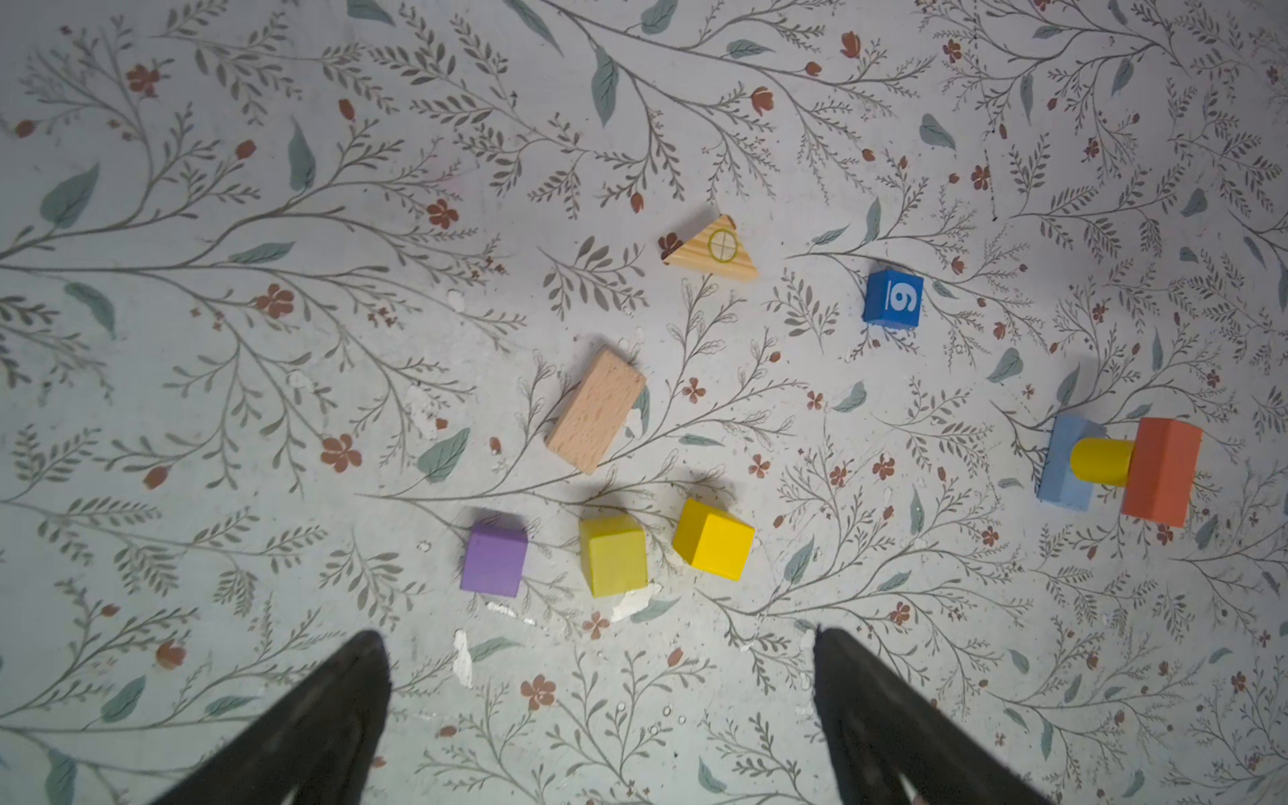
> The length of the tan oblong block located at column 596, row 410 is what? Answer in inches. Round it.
Taking its longest dimension, the tan oblong block located at column 596, row 410 measures about 2 inches.
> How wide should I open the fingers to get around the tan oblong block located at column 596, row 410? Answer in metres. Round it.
A gripper closing on the tan oblong block located at column 596, row 410 needs an opening of about 0.03 metres.
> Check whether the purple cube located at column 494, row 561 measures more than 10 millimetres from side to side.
Yep
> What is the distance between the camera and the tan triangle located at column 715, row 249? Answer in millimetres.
The camera sees the tan triangle located at column 715, row 249 at a depth of 259 millimetres.
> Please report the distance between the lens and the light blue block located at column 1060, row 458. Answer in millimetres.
The light blue block located at column 1060, row 458 appears at a camera distance of 327 millimetres.
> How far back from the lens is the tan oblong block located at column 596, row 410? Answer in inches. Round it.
From the lens, the tan oblong block located at column 596, row 410 is about 10 inches away.
